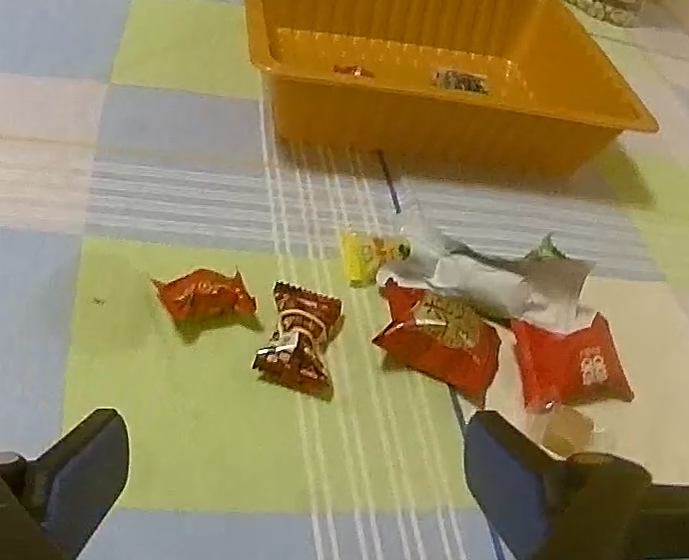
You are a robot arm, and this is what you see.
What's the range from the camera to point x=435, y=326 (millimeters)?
About 332 millimeters.
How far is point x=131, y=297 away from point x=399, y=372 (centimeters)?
I get 12.9 centimeters.
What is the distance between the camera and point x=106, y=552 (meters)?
Somewhere near 0.247 meters.
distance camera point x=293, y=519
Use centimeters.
I'd say 27.7 centimeters.
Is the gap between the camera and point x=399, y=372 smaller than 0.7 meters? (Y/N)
Y
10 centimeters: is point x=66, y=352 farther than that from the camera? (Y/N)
Y
